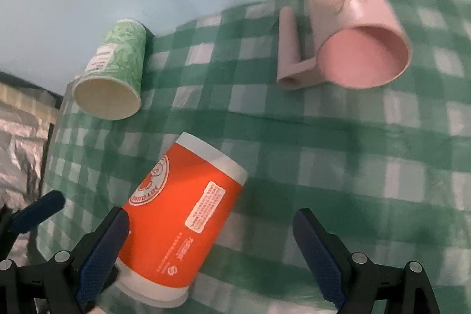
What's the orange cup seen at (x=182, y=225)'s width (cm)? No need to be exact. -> 6
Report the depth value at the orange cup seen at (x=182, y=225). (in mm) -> 128
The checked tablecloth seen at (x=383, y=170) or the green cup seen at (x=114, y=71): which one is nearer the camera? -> checked tablecloth
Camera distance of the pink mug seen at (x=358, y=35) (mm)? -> 146
